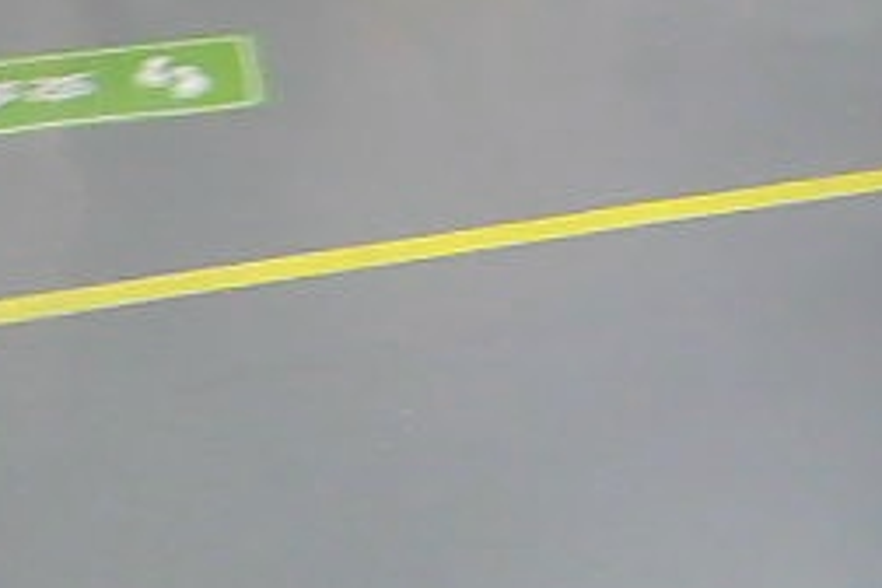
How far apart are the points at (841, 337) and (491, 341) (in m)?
0.465
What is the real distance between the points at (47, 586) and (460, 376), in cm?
54.0
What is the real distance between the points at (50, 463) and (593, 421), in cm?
64.0
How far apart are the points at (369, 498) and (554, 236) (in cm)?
55.8
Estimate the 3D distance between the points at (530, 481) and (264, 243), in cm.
65.0
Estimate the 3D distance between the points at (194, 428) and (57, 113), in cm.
90.2
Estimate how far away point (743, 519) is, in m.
1.911
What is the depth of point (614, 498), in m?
1.878
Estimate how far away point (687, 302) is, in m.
2.281
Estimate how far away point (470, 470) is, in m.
1.974
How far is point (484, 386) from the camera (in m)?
2.118
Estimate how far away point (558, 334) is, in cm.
222.8
